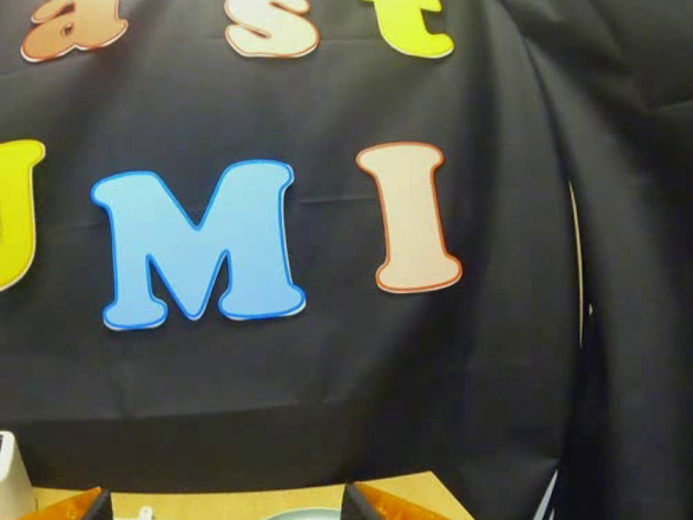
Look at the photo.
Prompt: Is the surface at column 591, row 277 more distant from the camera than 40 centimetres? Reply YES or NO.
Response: YES.

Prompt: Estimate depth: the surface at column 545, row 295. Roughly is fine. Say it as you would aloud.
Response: Eighty-three centimetres.

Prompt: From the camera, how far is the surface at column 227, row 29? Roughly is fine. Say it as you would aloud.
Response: Seventy-eight centimetres.

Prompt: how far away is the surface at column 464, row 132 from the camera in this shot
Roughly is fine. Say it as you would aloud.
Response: Eighty-five centimetres.

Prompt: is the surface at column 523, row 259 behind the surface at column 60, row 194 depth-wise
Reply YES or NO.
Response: YES.

